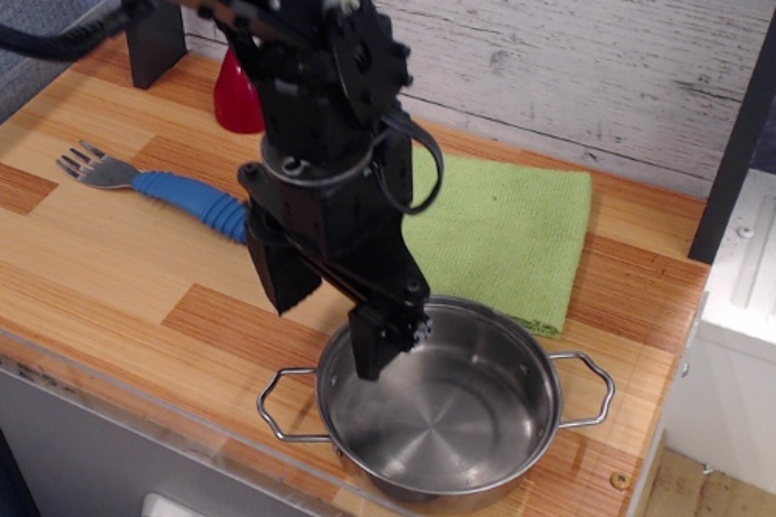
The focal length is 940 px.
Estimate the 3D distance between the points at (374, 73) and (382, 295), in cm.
8.9
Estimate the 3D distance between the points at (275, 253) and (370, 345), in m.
0.06
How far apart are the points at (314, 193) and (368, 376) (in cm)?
9.4
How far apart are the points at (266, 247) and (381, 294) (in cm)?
6.1
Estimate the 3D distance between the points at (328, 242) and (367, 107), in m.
0.06
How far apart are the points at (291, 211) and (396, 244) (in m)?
0.04
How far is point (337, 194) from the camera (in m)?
0.34
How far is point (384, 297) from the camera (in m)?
0.36
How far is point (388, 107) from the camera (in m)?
0.33
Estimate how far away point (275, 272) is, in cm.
40.8
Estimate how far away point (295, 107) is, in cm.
31.0
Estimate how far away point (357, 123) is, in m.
0.32
